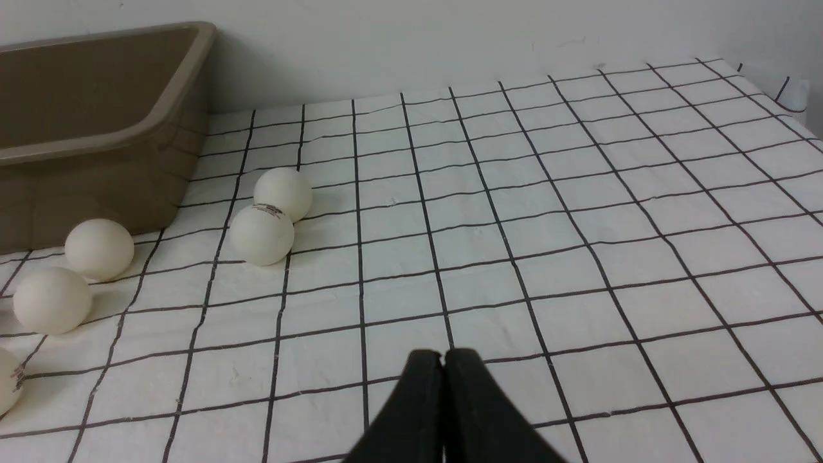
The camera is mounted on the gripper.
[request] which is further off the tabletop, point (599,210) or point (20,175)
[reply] point (20,175)
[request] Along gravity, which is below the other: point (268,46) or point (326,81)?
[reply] point (326,81)
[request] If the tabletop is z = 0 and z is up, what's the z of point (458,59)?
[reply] approximately 26 mm
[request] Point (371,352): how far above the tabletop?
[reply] approximately 0 mm
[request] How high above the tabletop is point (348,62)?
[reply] approximately 35 mm
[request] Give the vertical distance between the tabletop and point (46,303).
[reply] approximately 29 mm
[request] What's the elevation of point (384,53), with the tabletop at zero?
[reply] approximately 41 mm
